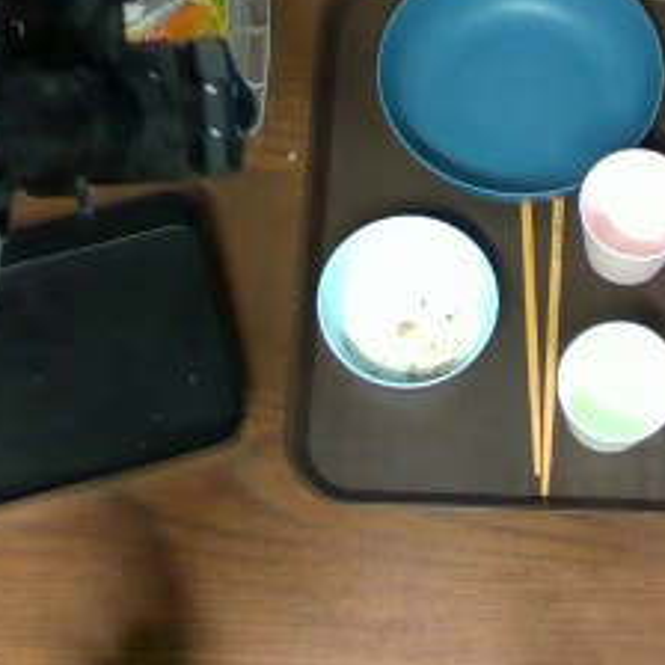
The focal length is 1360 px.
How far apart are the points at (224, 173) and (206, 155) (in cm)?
1.3
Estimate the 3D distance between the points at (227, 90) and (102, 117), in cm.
6.6
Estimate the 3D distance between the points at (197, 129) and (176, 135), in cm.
2.0
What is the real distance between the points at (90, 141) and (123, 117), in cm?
2.6
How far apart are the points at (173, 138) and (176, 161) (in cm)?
1.1
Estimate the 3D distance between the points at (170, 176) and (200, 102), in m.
0.040
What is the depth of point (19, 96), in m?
0.509
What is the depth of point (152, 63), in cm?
63.2
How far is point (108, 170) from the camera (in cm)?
64.4
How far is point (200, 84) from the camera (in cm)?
65.5
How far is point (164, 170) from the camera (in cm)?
63.7
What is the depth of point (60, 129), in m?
0.580
